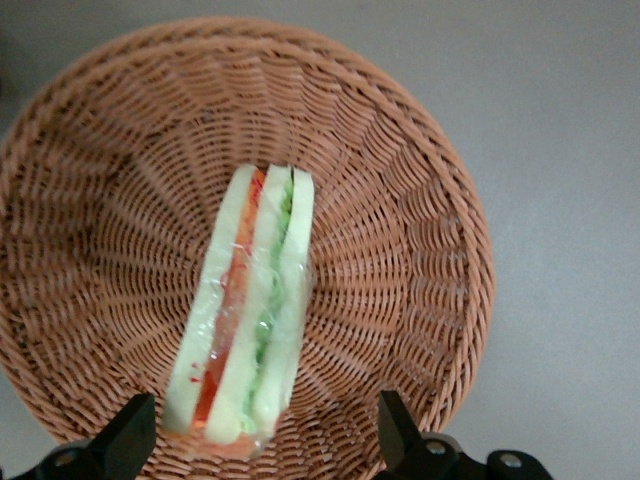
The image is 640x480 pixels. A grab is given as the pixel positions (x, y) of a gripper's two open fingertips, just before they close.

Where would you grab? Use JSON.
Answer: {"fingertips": [[164, 359], [312, 358]]}

